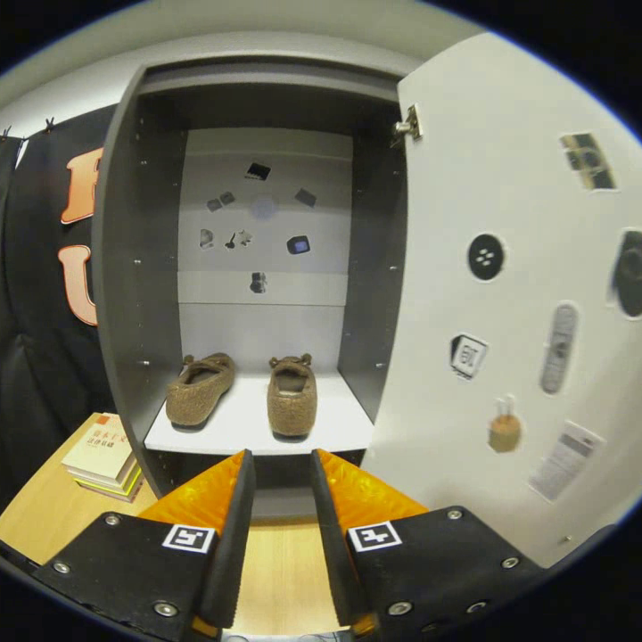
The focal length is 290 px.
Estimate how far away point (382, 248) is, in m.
0.400
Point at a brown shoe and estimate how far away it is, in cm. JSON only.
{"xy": [293, 377], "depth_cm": 45.9}
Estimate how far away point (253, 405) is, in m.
0.483
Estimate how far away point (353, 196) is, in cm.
52.2
